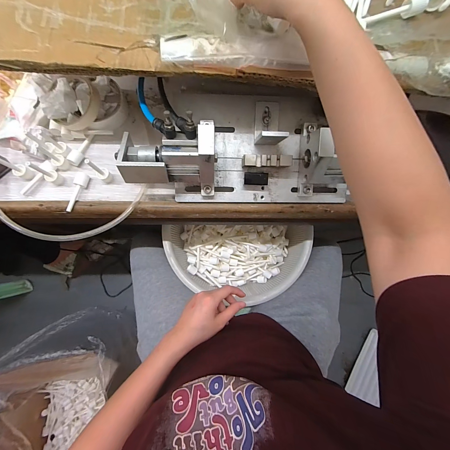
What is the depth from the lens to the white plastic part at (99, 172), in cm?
34.4
